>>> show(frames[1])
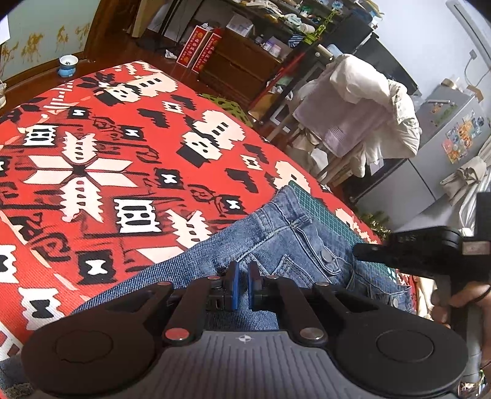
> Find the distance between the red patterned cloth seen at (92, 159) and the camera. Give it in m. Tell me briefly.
Looks like 0.158 meters.
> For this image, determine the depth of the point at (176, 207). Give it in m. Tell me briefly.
Looks like 0.185 meters.
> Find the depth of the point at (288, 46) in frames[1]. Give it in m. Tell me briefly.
Estimated at 1.203 meters.
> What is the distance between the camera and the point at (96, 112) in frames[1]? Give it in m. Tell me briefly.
Maybe 0.185 meters.
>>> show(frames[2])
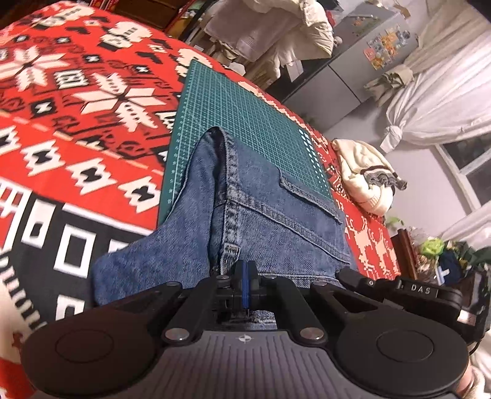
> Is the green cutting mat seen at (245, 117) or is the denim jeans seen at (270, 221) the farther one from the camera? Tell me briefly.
It would be the green cutting mat.
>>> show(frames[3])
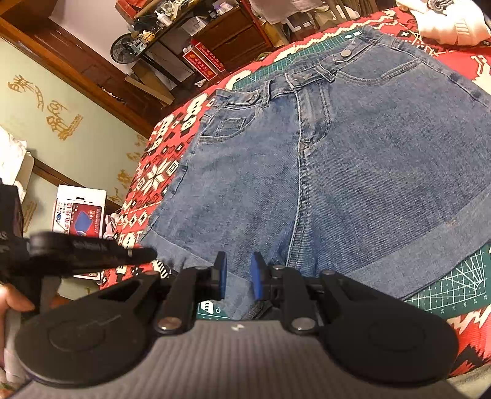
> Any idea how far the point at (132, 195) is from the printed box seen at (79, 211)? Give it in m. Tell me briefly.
It comes to 0.861 meters.
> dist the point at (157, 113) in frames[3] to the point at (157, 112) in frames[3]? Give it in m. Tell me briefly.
Approximately 0.012 meters.
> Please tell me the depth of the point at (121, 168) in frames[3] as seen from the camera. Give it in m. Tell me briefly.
About 1.545 meters.
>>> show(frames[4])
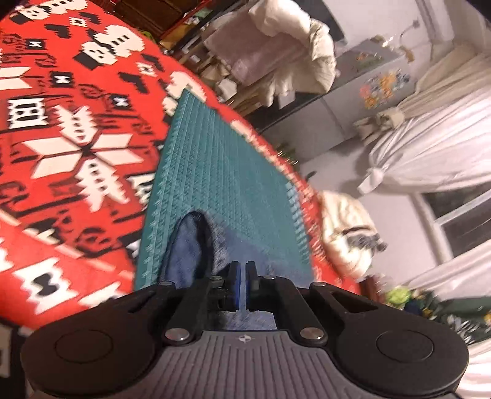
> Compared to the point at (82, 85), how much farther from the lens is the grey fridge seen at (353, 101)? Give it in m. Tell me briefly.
1.254 meters farther.
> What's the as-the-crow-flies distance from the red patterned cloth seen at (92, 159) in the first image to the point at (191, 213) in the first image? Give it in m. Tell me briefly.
It's about 0.101 meters.
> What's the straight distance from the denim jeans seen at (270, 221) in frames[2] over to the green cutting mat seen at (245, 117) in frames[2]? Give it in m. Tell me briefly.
0.193 meters or so.
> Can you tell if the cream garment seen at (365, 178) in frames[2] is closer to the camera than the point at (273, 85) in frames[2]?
Yes
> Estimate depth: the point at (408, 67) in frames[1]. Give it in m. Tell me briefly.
The camera is 1.217 meters from the point at (408, 67) in frames[1].
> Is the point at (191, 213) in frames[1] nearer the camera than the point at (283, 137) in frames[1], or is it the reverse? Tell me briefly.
The point at (191, 213) in frames[1].
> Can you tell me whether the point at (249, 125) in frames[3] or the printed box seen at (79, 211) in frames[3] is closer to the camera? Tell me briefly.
Should be the point at (249, 125) in frames[3].
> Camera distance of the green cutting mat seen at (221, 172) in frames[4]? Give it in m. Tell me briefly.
Roughly 0.261 meters from the viewpoint.
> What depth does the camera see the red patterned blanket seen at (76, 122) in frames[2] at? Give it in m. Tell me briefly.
That's 0.136 meters.
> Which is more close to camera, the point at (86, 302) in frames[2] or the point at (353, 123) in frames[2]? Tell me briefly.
The point at (86, 302) in frames[2] is nearer.
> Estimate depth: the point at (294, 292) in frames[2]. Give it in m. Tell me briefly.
I'd say 0.088 meters.
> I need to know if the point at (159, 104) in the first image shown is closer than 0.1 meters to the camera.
No
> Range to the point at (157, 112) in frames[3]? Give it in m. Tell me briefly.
Its depth is about 2.385 meters.
